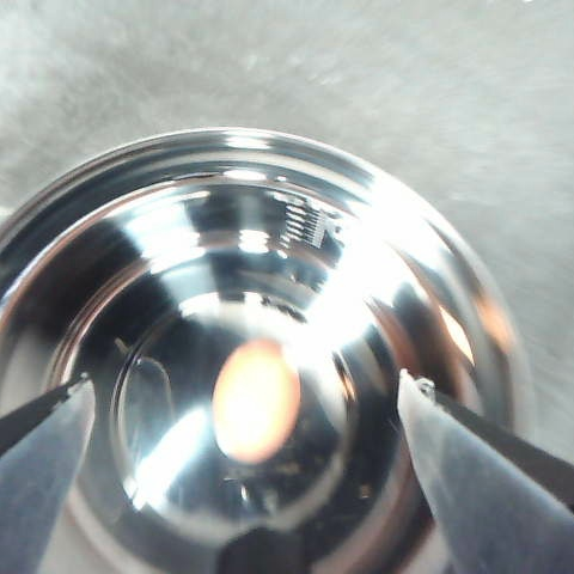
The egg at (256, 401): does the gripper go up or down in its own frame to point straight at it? down
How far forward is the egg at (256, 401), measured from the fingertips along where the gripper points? 12.0cm
